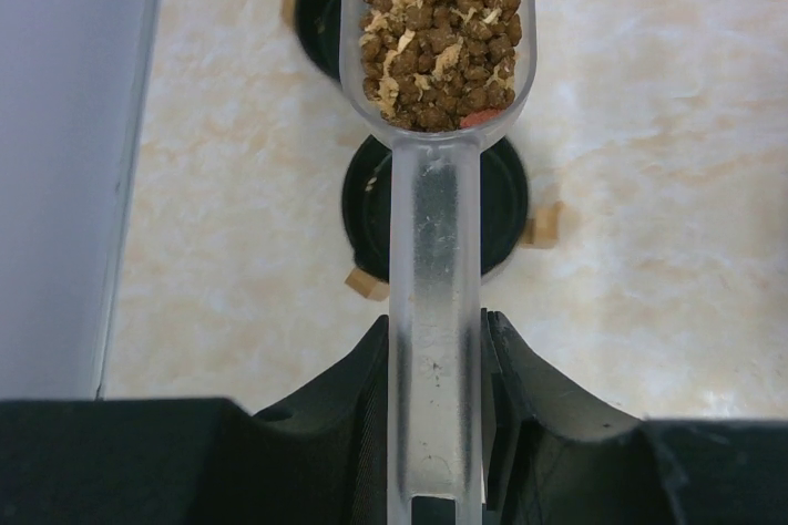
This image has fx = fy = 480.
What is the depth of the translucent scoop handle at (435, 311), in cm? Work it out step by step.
Actual size ~ 9.2 cm
Edge pixels: (435, 141), (435, 495)
Size in the image = 495 - 141 = 354 px
Distance = focal length * actual size / size in the image = 480 * 9.2 / 354 = 12.5 cm
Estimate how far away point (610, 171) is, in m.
0.358
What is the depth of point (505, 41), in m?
0.136
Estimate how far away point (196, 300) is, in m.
0.396
